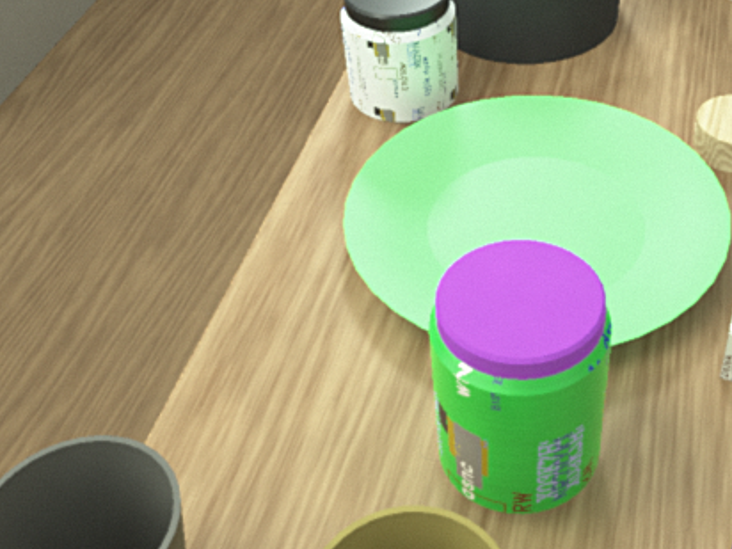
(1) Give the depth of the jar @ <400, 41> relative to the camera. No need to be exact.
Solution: 746 mm
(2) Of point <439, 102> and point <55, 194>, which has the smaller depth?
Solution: Point <439, 102>
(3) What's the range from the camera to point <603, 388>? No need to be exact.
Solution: 510 mm
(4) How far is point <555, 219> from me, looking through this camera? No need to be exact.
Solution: 705 mm
